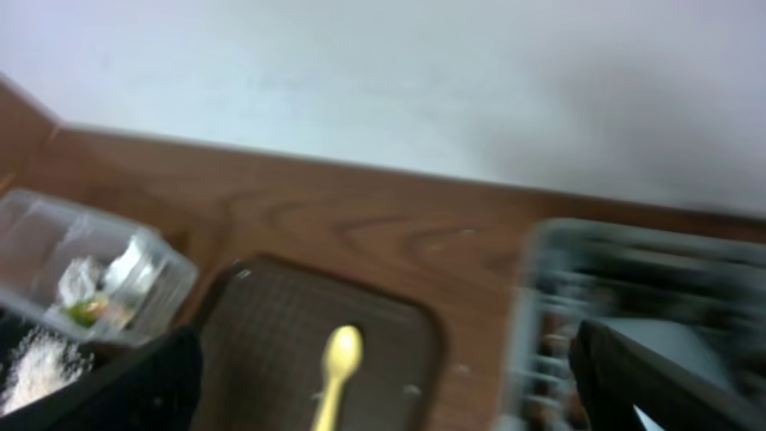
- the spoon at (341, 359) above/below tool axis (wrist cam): 24 cm down
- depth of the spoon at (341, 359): 41 cm
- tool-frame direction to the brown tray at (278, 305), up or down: down
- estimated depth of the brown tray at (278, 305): 46 cm
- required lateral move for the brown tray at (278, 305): left
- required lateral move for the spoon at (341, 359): left
